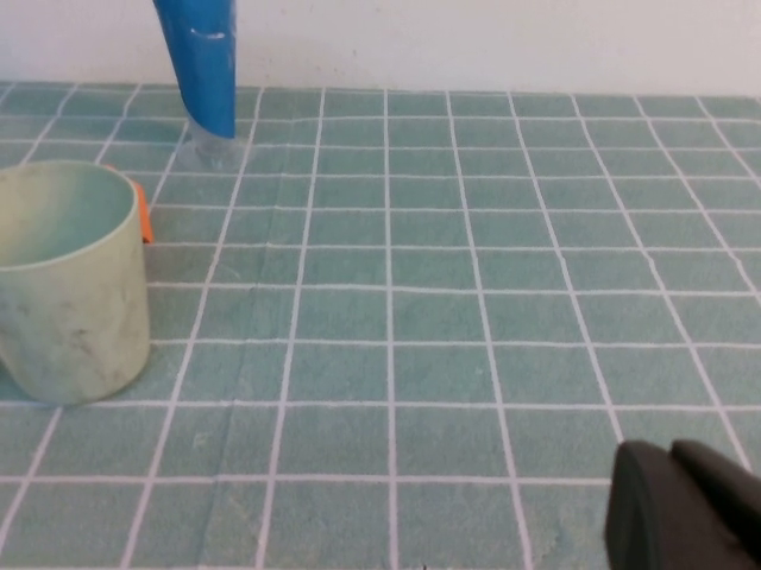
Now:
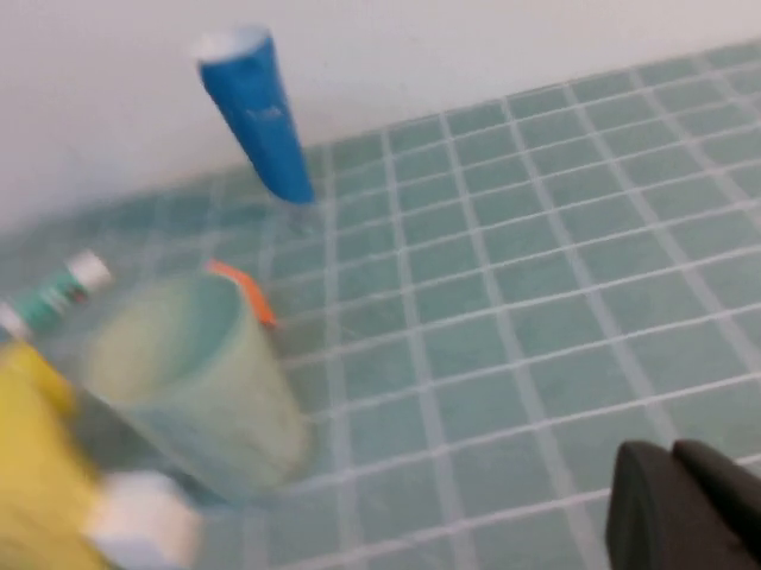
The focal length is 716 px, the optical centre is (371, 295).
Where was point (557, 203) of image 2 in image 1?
[472, 205]
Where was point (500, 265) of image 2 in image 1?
[401, 248]
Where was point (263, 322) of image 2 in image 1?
[143, 237]
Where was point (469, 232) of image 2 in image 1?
[382, 209]
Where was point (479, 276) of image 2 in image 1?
[379, 253]
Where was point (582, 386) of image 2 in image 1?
[446, 378]
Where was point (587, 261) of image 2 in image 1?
[486, 266]
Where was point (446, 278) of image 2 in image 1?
[344, 246]
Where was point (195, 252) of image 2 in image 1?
[90, 153]
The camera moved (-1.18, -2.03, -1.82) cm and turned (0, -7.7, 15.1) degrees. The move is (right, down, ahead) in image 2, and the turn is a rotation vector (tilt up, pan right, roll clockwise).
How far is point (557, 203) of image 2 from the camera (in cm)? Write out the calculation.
Match in image 1: (472, 205)
Lens distortion: small
Without the rotation = (472, 205) rotated by (0, 7.7, -15.1) degrees = (543, 166)
Disparity in y = 166 − 203 = -37 px
Pixels from centre = 166 − 295 = -129 px
Depth = (focal length × move down − pixels from centre × move ahead) / disparity = (716 × (-2.03) − (-129) × (-1.82)) / (-37) = (-1453.48 − 234.78) / (-37) = -1688.26 / (-37) = 45.6 cm
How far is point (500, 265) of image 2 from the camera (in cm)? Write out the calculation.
Match in image 1: (401, 248)
Lens distortion: small
Without the rotation = (401, 248) rotated by (0, 7.7, -15.1) degrees = (484, 228)
Disparity in y = 228 − 265 = -37 px
Pixels from centre = 228 − 295 = -67 px
Depth = (focal length × move down − pixels from centre × move ahead) / disparity = (716 × (-2.03) − (-67) × (-1.82)) / (-37) = (-1453.48 − 121.94) / (-37) = -1575.42 / (-37) = 42.6 cm
